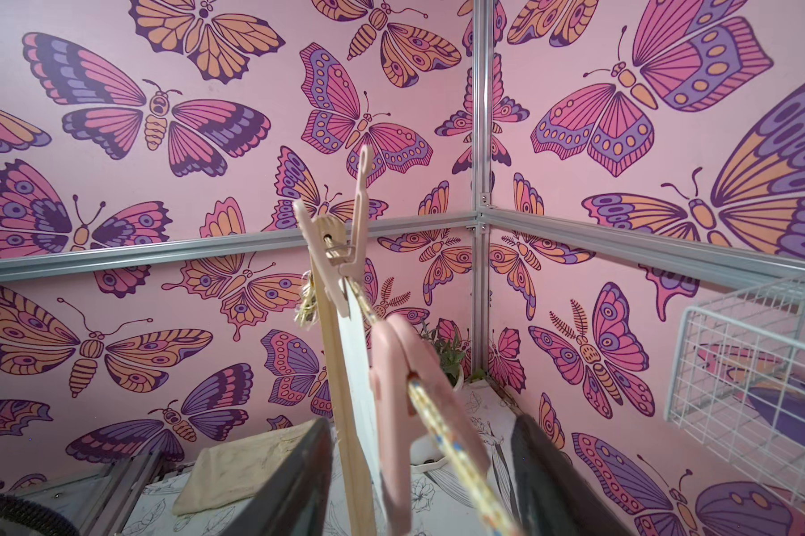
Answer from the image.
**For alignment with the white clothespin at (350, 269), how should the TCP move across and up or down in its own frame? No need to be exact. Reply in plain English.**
It's 4 centimetres left and 2 centimetres up in the gripper's frame.

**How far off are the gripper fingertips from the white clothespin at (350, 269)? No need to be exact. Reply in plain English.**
Distance from the fingertips to the white clothespin at (350, 269): 8 centimetres.

